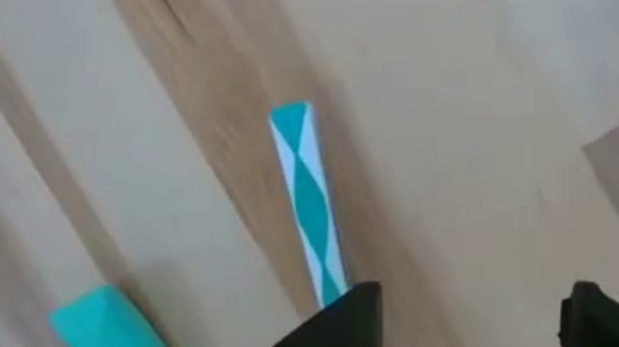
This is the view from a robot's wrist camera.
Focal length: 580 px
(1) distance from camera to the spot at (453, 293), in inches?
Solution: 5.9 in
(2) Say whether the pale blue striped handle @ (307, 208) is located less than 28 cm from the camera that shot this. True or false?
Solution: True
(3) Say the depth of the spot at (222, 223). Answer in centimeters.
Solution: 16.5 cm
